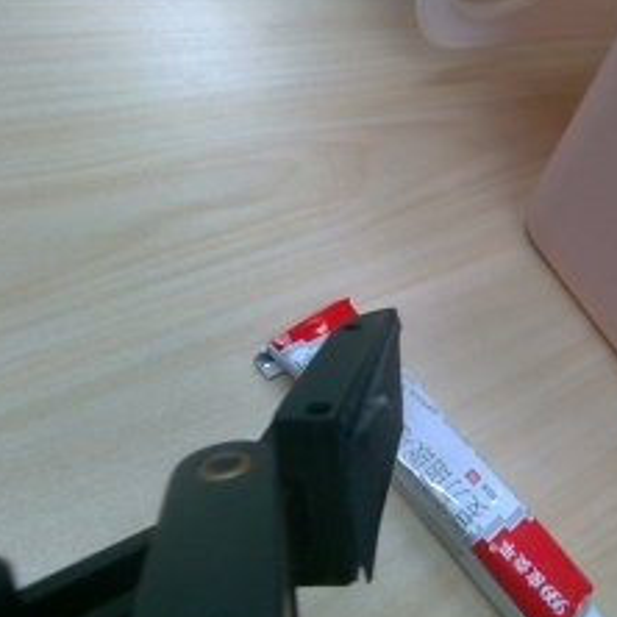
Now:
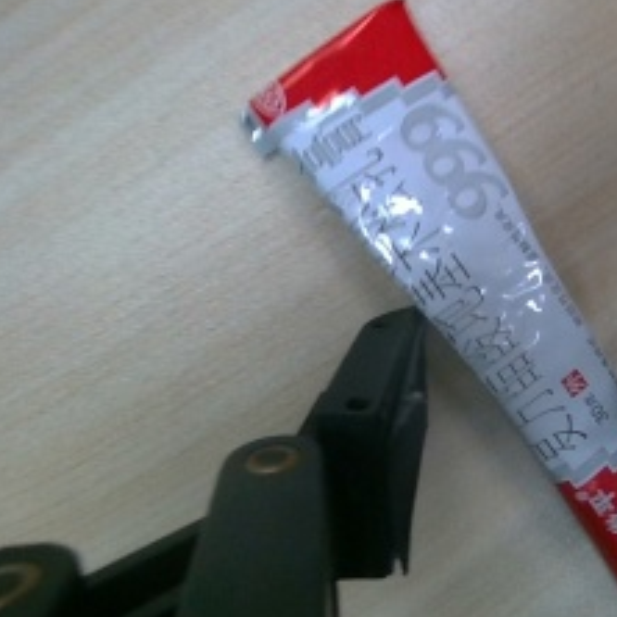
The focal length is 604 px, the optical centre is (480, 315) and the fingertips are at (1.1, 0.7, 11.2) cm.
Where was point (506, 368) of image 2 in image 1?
[430, 468]
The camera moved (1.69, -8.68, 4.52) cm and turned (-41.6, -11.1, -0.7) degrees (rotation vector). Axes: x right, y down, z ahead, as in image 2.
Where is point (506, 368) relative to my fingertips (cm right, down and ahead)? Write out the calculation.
Same point in image 1: (430, 468)
Lens distortion: small
Without the rotation = (430, 468) rotated by (41.6, 11.1, 0.7) degrees = (555, 0)
Parallax in y = 0 − 368 = -368 px
Pixels from centre = 0 − 315 = -315 px
Depth = (focal length × move down − pixels from centre × move ahead) / parallax = (604 × (-8.68) − (-315) × 4.52) / (-368) = (-5242.72 − (-1423.8)) / (-368) = -3818.92 / (-368) = 10.4 cm
Right of the camera = (x − centre x) × depth / focal length = (506 − 480) × 10.4 / 604 = 0.4 cm
Down from the camera = (y − centre y) × depth / focal length = (368 − 315) × 10.4 / 604 = 0.9 cm
Offset = (right, down, depth) − fingertips = (0.4, 0.9, 10.4) − (1.1, 0.7, 11.2) = (-0.7, 0.2, -0.8) cm
Between the fingers? yes
